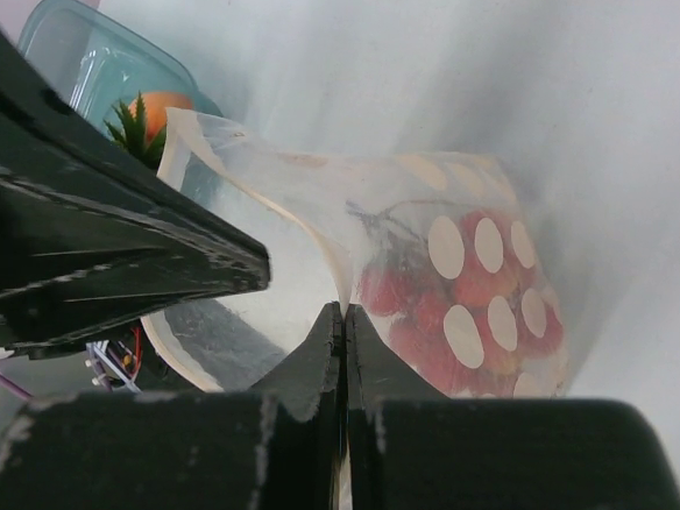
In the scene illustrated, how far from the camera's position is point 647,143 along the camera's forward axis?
31.0 centimetres

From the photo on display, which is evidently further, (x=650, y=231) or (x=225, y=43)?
(x=225, y=43)

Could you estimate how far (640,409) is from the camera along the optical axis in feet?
1.01

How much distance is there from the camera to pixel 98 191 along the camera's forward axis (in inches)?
5.24

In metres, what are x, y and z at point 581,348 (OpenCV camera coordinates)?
(0.177, 0.068, 0.329)

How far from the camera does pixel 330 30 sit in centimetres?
44.2

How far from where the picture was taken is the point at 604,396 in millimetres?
321

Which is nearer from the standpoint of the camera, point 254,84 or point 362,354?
point 362,354

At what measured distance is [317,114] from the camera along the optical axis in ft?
1.47

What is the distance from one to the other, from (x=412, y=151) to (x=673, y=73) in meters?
0.19

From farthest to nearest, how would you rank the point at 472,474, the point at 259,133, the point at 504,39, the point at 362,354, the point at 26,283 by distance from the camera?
1. the point at 259,133
2. the point at 504,39
3. the point at 26,283
4. the point at 362,354
5. the point at 472,474

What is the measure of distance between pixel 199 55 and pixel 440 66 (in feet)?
0.97

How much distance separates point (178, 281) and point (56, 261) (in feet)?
0.12

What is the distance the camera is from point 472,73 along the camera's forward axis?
1.221 ft

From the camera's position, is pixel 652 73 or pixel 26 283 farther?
pixel 652 73

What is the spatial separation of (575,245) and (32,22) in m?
0.65

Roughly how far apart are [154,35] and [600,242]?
554mm

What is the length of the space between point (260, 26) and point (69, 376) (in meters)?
0.54

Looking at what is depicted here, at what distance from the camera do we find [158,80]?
1.833ft

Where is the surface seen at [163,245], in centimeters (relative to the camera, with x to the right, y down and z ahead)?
(-5.6, -0.3, 14.5)

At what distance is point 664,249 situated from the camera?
0.997ft

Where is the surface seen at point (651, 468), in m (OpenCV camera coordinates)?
(0.021, 0.015, 0.031)

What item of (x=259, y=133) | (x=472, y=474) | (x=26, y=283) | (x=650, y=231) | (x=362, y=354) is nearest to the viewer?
(x=472, y=474)
